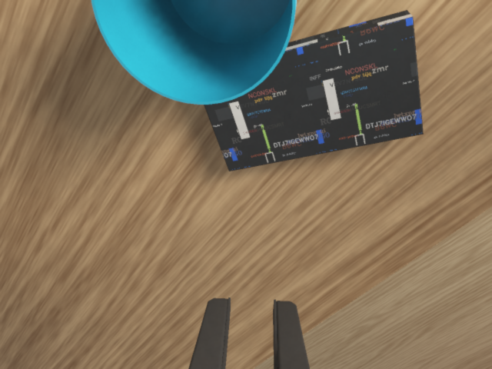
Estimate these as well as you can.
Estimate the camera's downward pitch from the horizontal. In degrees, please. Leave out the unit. 55
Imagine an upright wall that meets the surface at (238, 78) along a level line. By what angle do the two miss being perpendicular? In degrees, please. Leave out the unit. 88
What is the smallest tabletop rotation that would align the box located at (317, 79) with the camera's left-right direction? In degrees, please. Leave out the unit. 17
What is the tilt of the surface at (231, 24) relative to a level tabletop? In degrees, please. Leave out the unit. 0
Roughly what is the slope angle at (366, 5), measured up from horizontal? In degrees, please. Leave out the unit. 0
